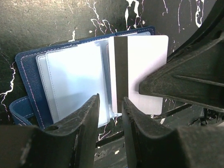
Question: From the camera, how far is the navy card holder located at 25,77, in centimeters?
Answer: Approximately 14.1 cm

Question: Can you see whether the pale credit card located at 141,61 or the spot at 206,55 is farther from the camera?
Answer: The pale credit card located at 141,61

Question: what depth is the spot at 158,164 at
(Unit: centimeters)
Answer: Approximately 4.5 cm

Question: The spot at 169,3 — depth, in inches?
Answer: Approximately 8.2 in

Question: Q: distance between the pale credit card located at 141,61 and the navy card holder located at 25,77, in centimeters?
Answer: Approximately 10.7 cm

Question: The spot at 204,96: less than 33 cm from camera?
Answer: Yes

